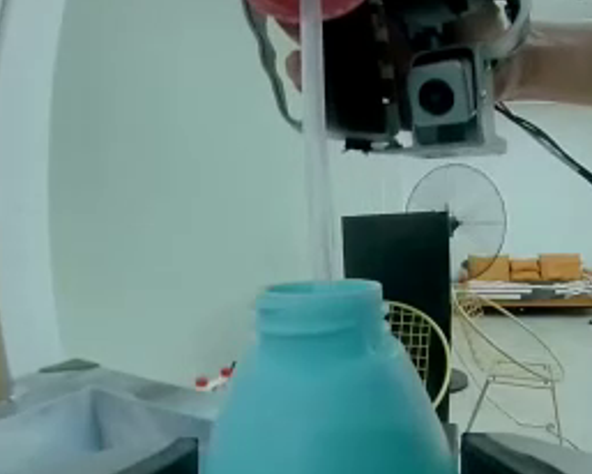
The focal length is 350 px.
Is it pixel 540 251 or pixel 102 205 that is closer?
pixel 102 205

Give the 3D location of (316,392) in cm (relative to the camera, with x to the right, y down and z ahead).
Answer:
(0.3, 2.8, 6.0)

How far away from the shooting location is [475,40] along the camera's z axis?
15.4cm

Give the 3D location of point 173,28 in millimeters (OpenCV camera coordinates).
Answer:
(-397, -670, 1025)

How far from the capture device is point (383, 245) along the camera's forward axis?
131.2cm

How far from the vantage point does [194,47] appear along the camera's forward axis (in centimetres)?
112.1

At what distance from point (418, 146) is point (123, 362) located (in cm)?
87.4

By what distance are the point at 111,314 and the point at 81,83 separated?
552 millimetres

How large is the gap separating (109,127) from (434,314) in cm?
119.3

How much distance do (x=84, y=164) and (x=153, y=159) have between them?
0.741 feet

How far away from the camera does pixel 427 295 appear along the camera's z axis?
1221 millimetres

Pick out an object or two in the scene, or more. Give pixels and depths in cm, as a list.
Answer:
- teal bottle (335, 373): 6.1 cm

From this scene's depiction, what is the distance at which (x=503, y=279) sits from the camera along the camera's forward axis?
164.24 inches

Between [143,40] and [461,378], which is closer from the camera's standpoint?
[143,40]

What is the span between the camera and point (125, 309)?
0.831 meters

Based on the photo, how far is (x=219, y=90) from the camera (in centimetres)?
125.8

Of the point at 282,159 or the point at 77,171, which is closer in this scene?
the point at 77,171

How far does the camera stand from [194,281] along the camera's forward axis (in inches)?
42.61
